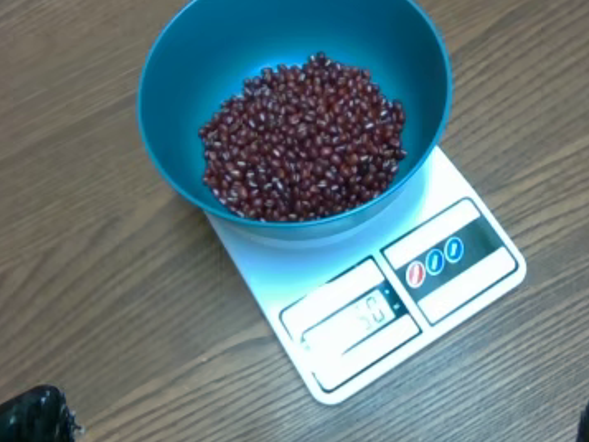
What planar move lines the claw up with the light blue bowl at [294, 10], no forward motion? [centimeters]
About 2.4 cm left and 4.8 cm up.
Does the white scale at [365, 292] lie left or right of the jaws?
I'm going with right.
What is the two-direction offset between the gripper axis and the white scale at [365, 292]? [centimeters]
The gripper should go 2.1 cm right and 10.5 cm down.
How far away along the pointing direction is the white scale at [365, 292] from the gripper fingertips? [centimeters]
Roughly 20.4 cm.
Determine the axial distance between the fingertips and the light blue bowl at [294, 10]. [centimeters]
It's 29.4 cm.
